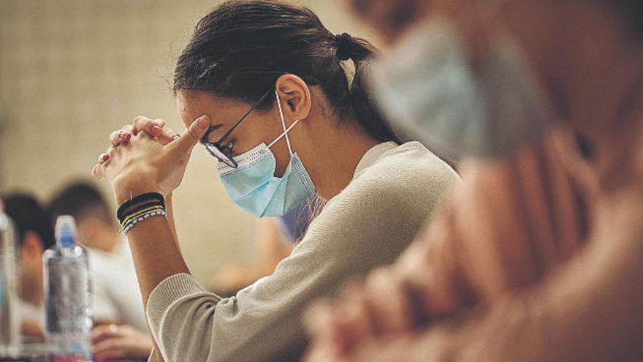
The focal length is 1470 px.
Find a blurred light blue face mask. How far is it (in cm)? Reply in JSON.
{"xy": [460, 93], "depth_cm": 97.1}
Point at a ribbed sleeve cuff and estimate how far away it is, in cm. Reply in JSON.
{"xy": [169, 296], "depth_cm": 170.5}
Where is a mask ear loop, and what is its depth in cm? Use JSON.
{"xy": [283, 126], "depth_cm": 185.4}
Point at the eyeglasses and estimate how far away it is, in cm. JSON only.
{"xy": [227, 148], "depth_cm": 189.0}
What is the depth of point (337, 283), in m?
1.622
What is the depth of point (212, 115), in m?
1.854
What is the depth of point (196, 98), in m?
1.847
